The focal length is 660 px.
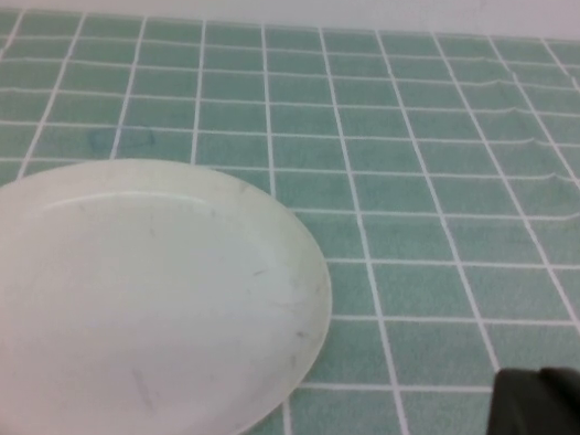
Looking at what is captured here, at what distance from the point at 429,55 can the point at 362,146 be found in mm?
144

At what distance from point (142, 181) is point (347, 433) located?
0.177 m

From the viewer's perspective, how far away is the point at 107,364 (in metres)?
0.284

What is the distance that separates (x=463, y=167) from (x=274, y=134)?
0.122m

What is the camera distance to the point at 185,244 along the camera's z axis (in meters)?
0.343

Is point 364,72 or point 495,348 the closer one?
point 495,348

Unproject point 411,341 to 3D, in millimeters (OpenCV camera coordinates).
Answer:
(57, 59, 315)

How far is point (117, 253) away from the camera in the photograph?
0.333 m

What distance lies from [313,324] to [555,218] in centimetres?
18.0

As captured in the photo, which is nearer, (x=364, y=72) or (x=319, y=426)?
(x=319, y=426)

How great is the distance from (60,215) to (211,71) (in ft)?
0.596

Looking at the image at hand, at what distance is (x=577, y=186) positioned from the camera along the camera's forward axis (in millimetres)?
425

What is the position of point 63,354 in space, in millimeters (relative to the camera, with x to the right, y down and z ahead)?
(-98, 59, 285)

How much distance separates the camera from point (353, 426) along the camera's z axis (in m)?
0.276

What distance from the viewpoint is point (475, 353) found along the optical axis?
314 millimetres

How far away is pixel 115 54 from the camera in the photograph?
0.482m

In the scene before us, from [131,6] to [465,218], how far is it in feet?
1.019

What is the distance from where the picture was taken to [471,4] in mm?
547

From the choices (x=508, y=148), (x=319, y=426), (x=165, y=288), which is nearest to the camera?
(x=319, y=426)

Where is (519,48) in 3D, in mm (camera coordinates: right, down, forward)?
(188, -139, 559)

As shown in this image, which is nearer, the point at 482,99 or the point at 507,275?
the point at 507,275

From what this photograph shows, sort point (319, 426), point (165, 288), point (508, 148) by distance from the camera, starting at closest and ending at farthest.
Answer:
point (319, 426), point (165, 288), point (508, 148)

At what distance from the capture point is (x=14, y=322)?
295 mm
